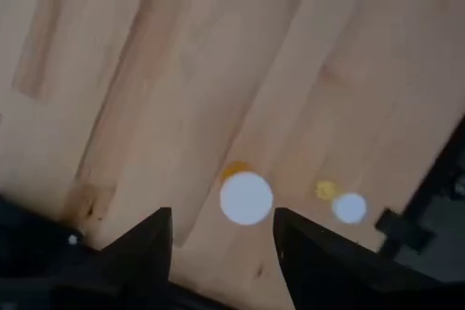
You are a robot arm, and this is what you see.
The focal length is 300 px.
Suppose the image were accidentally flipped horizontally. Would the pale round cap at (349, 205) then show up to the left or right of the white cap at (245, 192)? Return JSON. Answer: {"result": "left"}
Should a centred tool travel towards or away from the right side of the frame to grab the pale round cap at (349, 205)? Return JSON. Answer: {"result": "towards"}
